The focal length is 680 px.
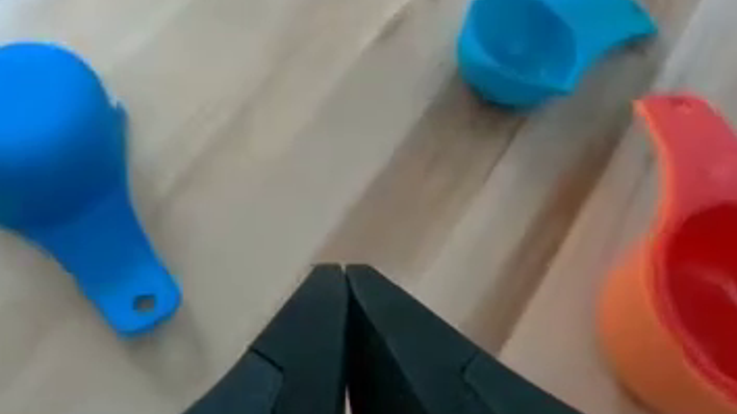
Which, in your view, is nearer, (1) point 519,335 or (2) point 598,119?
(1) point 519,335

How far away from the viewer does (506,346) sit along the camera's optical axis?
0.296 meters

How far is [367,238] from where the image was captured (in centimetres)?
30.5

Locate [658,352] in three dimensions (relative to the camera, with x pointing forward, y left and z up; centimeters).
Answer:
(25.2, -10.1, -5.1)

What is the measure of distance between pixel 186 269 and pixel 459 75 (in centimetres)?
17.2

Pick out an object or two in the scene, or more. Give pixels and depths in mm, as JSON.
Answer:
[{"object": "orange cup", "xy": [733, 300], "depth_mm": 300}]

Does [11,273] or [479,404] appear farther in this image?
[11,273]

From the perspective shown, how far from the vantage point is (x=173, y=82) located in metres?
0.322

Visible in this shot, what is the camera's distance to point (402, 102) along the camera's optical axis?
0.340m

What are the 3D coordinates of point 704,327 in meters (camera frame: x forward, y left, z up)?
(0.294, -0.135, -0.049)

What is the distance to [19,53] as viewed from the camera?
0.254m

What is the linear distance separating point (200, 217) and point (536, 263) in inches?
5.97

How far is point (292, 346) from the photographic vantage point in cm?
7.5

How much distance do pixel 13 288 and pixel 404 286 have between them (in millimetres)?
165

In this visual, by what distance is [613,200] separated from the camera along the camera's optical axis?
337 mm

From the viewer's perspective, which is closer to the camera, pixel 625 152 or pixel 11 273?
pixel 11 273

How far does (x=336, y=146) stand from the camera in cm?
32.2

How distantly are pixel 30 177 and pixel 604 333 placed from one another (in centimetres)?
23.2
